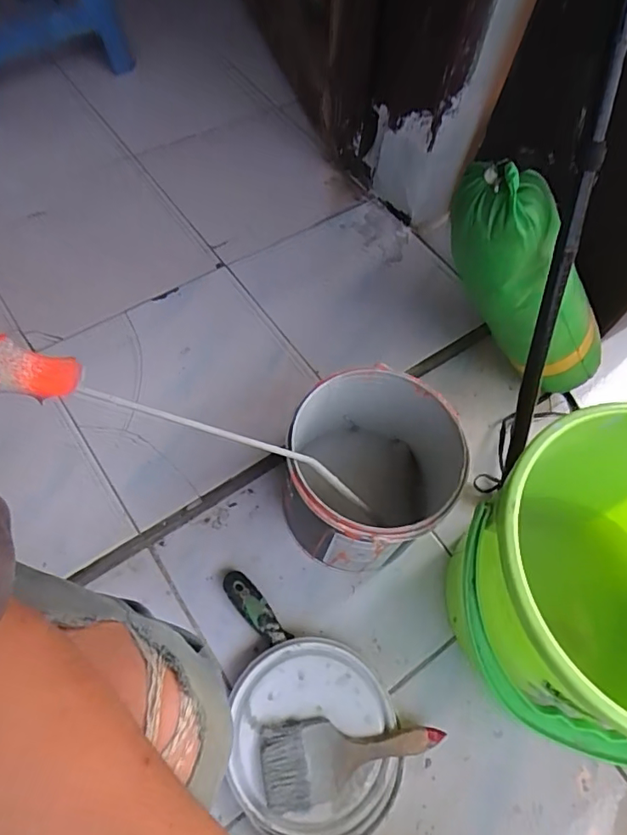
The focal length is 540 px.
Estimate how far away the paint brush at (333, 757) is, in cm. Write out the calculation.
Edges: (259, 747), (446, 736)
True size across the view ≈ 18.2 cm
Apparent size = √((446 − 259)² + (747 − 736)²) = 187 px
Distance from the camera = focal length × true size ÷ apparent size = 540 × 18.2 ÷ 187 = 52.6 cm
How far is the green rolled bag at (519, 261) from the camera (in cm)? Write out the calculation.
Edges: (480, 161), (560, 393)
True size across the view ≈ 29.3 cm
Apparent size = √((560 − 480)² + (393 − 161)²) = 245 px
Distance from the camera = focal length × true size ÷ apparent size = 540 × 29.3 ÷ 245 = 64.6 cm
